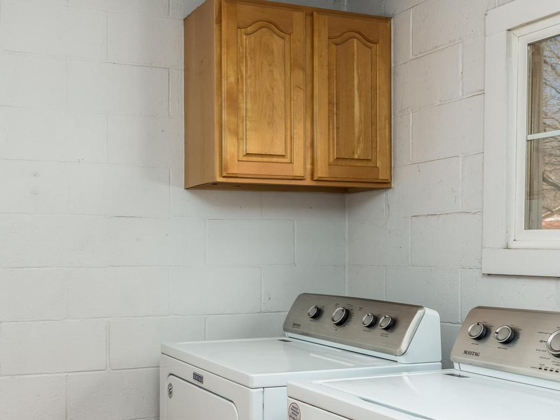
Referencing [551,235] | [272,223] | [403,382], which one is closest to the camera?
[403,382]

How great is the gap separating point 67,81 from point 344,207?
1287 millimetres

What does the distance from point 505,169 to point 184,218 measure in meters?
1.15

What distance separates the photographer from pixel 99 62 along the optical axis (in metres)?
2.63

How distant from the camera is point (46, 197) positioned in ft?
8.17

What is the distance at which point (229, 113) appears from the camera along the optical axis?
99.5 inches

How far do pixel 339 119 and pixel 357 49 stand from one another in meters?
0.28

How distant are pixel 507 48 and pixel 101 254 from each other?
154 centimetres

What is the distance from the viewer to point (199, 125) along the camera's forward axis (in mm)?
2642

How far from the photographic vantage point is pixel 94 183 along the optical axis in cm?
259

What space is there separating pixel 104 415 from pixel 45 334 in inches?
15.2

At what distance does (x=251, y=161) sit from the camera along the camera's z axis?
8.39 feet

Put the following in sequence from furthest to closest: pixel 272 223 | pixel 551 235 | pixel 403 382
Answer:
pixel 272 223, pixel 551 235, pixel 403 382

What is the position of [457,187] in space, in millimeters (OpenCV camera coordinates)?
(597, -72, 2575)

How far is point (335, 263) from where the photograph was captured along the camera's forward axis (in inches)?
121

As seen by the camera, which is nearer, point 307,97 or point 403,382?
point 403,382

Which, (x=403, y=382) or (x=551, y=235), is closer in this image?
(x=403, y=382)

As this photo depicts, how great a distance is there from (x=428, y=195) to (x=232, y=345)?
901 mm

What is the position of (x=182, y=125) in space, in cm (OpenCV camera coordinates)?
(-39, -33, 277)

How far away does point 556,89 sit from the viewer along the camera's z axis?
7.74 feet

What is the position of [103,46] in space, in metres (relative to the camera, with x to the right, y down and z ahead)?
(-0.67, -0.62, 2.64)

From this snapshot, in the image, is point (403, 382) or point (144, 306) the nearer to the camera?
point (403, 382)

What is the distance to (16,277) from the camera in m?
2.42
